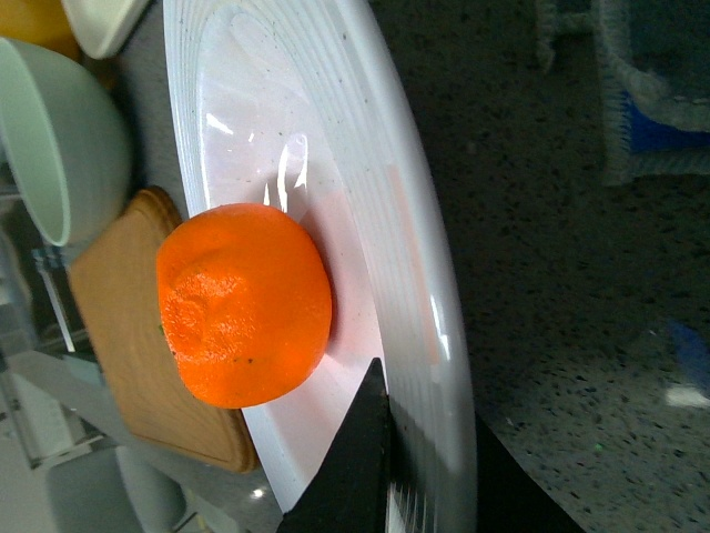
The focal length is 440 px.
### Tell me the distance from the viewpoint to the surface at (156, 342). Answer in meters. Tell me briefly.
The camera sees the surface at (156, 342) at a depth of 0.360 meters.

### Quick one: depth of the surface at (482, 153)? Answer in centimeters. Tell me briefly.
The surface at (482, 153) has a depth from the camera of 13.9 centimeters.

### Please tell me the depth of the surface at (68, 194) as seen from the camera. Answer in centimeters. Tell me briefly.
The z-distance from the camera to the surface at (68, 194) is 28.2 centimeters.

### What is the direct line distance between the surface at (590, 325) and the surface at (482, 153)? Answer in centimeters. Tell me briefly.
The real-world distance between the surface at (590, 325) and the surface at (482, 153) is approximately 6.2 centimeters.

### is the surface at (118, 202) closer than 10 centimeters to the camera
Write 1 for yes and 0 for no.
0

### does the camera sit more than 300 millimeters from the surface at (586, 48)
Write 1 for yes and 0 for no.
0

